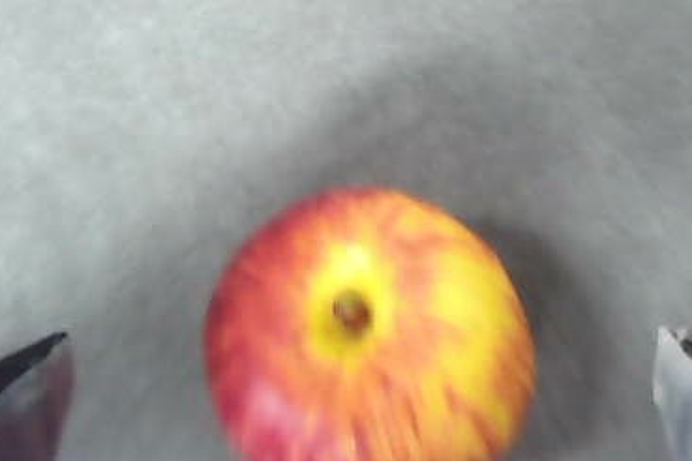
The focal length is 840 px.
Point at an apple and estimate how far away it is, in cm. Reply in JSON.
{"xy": [370, 349], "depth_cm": 17.4}
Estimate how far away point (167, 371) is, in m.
0.25
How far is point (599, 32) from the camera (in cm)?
24.6
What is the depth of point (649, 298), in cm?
22.1
